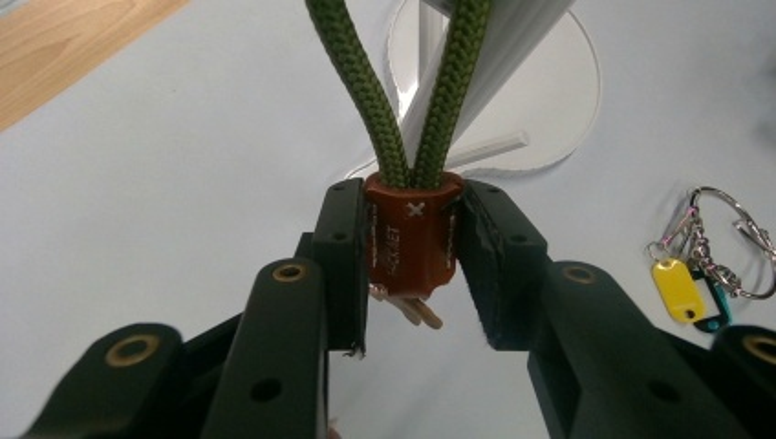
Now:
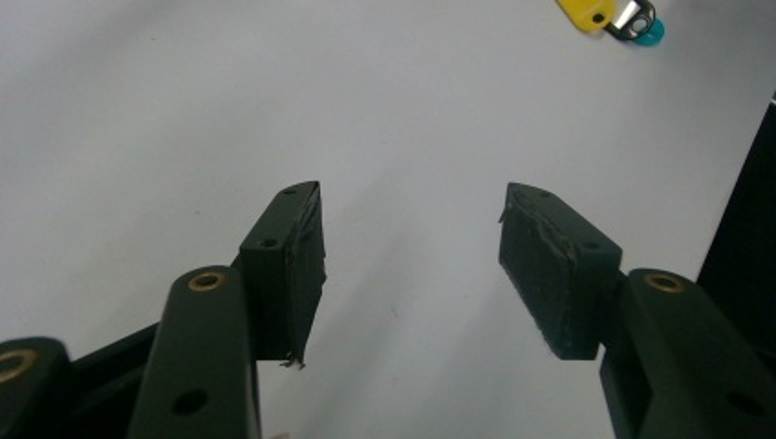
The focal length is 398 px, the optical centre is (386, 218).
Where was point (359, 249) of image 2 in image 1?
out of view
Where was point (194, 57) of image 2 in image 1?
[385, 343]
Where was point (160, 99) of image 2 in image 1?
[364, 386]
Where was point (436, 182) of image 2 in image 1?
out of view
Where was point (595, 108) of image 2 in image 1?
hidden
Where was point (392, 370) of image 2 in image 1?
out of view
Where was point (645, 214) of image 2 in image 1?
out of view
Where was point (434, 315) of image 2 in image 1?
out of view
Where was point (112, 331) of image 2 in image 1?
out of view
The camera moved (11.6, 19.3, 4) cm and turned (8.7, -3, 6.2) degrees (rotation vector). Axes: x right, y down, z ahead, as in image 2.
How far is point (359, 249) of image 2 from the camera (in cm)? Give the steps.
In image 1: out of view, so can't triangulate
Depth by eye ≈ 16.6 cm
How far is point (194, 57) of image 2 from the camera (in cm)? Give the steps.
In image 1: (385, 343)
Lens distortion: small
Corrected for the turn = (385, 343) rotated by (-8.7, 3, -6.2) degrees = (424, 412)
Shift in y = 412 − 57 = 355 px
Pixels from centre = 412 − 218 = 194 px
Depth = (focal length × move down − pixels from centre × move ahead) / shift = (398 × 19.3 − 194 × 4) / 355 = (7681.4 − 776) / 355 = 6905.4 / 355 = 19.5 cm
